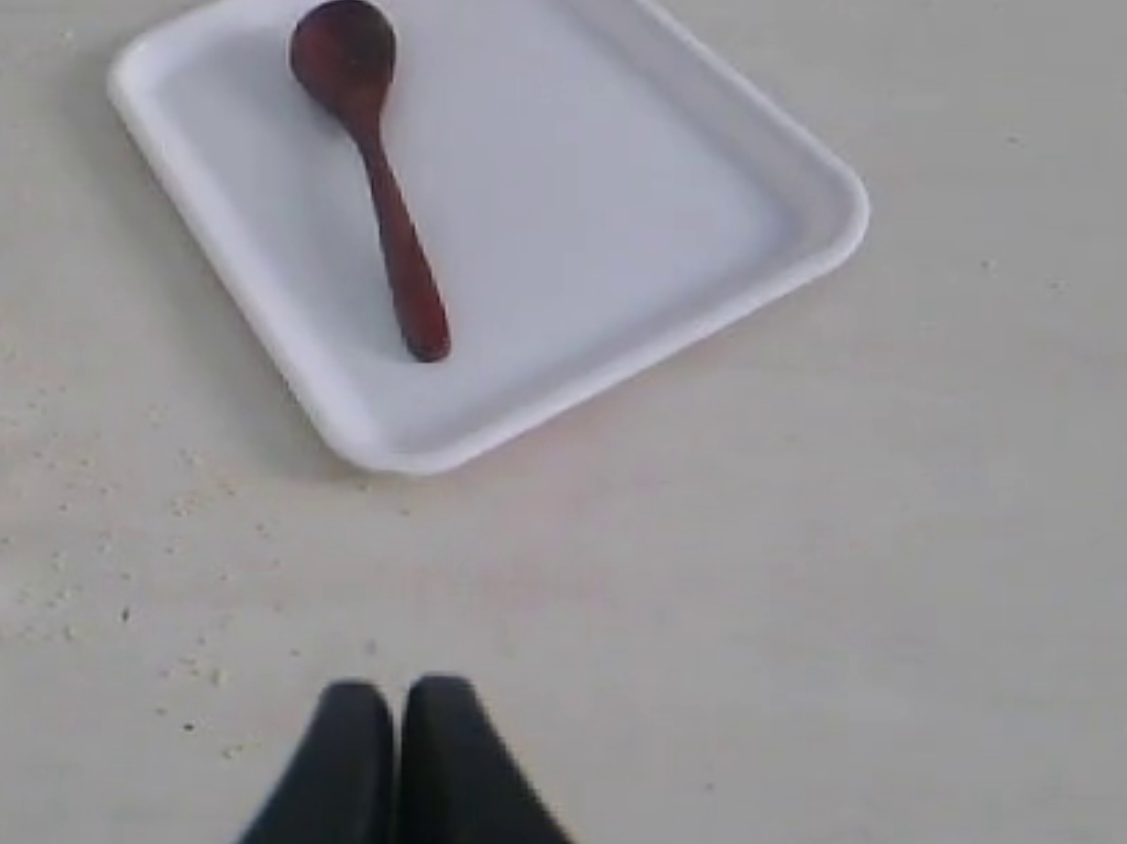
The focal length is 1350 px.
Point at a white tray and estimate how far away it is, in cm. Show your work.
Pixel: (614, 196)
Edges: (230, 287), (698, 42)
Size in the image = sqrt((698 - 230)^2 + (287 - 42)^2) = 528 px
Real size ≈ 19.5 cm
Depth = focal length * real size / size in the image = 1350 * 19.5 / 528 = 49.9 cm
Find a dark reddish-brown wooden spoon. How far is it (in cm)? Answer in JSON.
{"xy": [344, 45], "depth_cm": 52.3}
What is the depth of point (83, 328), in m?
0.474
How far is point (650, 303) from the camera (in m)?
0.439
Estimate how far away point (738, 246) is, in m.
0.448
